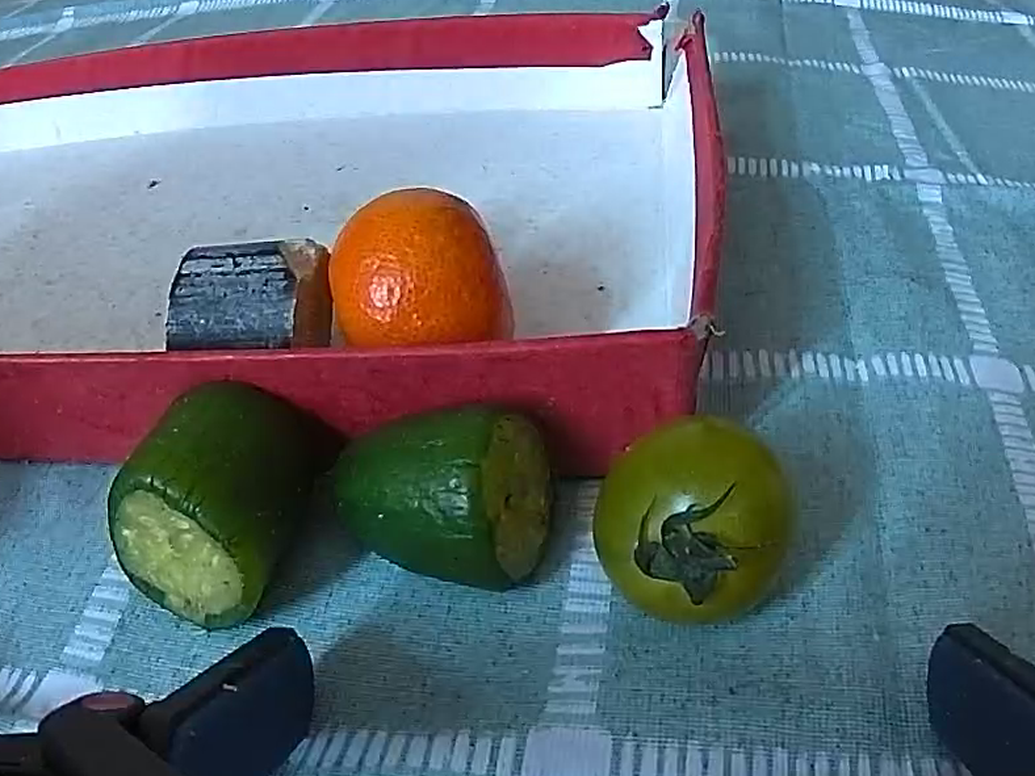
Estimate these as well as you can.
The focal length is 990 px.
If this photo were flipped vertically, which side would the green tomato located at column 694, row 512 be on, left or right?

right

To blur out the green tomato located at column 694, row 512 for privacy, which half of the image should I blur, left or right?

right

